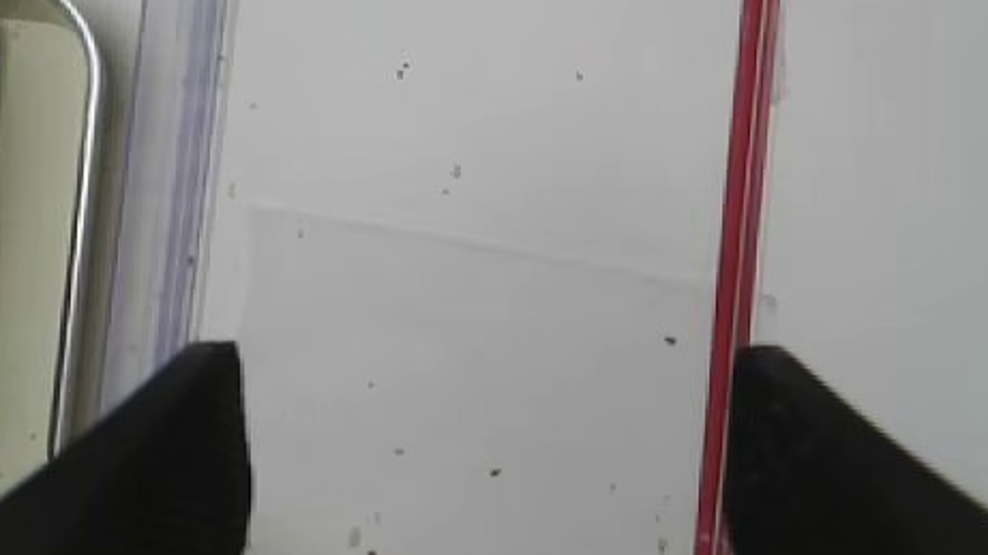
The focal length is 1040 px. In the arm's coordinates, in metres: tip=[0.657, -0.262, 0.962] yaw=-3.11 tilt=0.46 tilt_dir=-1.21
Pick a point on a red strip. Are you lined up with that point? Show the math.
Red strip: at (749, 142)
Where the gripper would land: (587, 281)
Offset right in the image ≈ 0.047 m
Offset up in the image ≈ 0.041 m
Image right, in the arm's axes = (cos(yaw), sin(yaw)) = (cos(-3.11), sin(-3.11)) = (-1.000, -0.032)
Image up, in the arm's axes = (-sin(yaw), cos(yaw)) = (0.032, -1.000)
Move = offset right × image right + offset up × image up = 0.047 × (-1.000, -0.032) + 0.041 × (0.032, -1.000) = (-0.046, -0.043) m
Target = tip + move = (0.657, -0.262) + (-0.046, -0.043) = (0.611, -0.305) m
Distance to move = √((-0.046)² + (-0.043)²) = 0.063 m
Lined up (within 0.02 m)? 0.063 ≥ 0.02, so no
